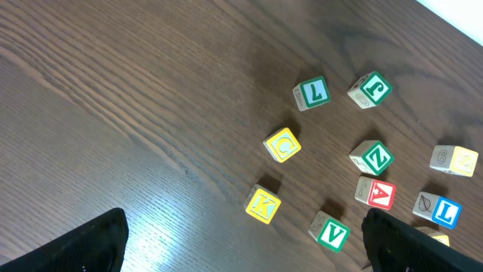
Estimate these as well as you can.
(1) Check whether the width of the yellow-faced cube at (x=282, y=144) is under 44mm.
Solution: yes
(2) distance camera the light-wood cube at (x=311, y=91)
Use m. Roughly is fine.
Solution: 0.28m
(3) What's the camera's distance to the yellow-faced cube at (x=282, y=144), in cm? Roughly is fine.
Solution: 27cm
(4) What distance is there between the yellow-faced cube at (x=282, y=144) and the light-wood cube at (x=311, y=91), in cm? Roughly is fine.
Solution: 7cm
